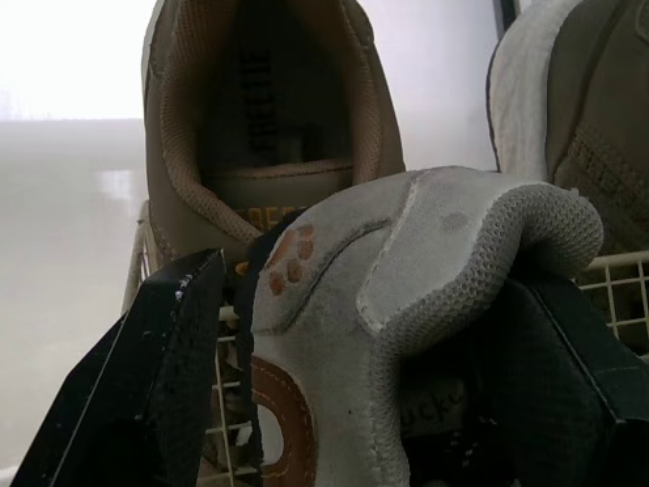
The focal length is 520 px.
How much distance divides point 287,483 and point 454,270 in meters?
0.055

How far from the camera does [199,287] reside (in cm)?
8.8

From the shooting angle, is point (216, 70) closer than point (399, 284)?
No

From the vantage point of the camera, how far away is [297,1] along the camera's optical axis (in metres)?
0.153

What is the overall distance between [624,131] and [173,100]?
0.568 feet

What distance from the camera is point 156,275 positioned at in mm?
87

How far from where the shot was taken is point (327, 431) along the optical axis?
0.088 m

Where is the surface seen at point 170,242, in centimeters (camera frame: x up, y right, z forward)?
(0.0, -5.0, 16.8)

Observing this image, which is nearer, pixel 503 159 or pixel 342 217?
pixel 342 217

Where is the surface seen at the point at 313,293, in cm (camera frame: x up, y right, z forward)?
(-0.9, -0.2, 9.8)

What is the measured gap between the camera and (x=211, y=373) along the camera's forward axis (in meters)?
0.095

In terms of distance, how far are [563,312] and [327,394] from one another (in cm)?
3.9

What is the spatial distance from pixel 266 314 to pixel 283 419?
0.070 ft

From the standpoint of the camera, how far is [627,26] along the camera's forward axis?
205 mm

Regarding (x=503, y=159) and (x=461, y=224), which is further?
(x=503, y=159)

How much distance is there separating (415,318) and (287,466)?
44 millimetres

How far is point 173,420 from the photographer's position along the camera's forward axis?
69 mm

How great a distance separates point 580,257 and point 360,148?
92 millimetres

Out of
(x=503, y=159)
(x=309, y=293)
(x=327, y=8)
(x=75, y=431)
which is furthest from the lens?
(x=503, y=159)

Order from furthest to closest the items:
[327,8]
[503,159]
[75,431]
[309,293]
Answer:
[503,159] → [327,8] → [309,293] → [75,431]

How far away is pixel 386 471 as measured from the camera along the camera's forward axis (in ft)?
0.252

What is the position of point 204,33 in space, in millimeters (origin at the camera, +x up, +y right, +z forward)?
(64, -37, 154)

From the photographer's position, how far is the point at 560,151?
0.228 m
